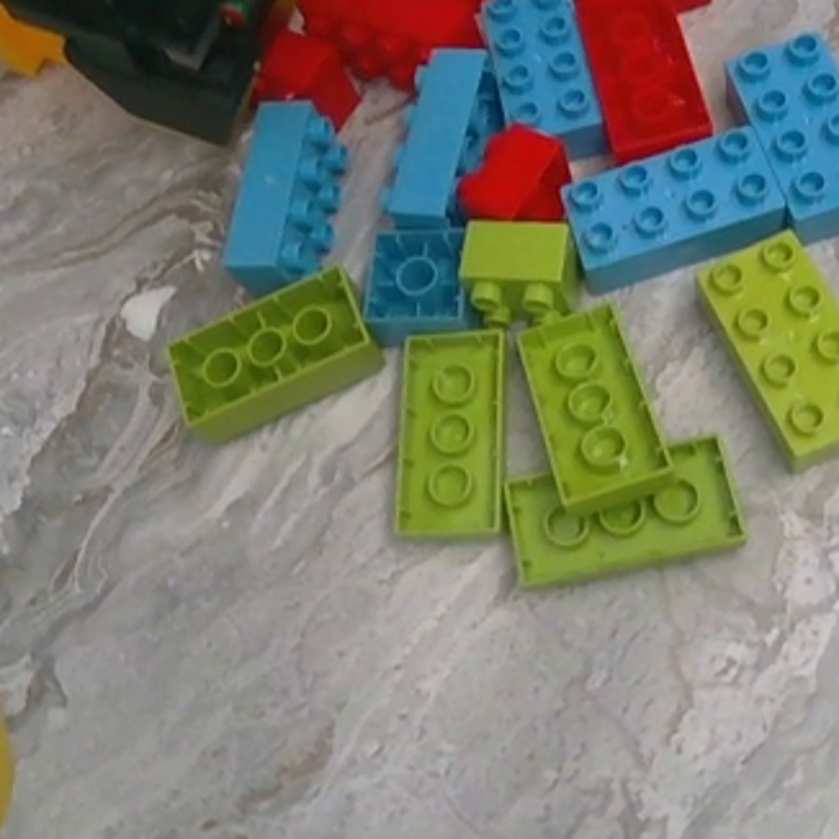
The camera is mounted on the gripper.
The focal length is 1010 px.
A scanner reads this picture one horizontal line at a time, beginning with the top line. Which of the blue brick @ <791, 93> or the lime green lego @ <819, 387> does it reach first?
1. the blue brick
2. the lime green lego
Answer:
1
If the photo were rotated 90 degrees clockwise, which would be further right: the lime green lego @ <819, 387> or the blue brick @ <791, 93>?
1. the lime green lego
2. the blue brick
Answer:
2
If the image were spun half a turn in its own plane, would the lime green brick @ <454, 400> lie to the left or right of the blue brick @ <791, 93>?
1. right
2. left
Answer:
1
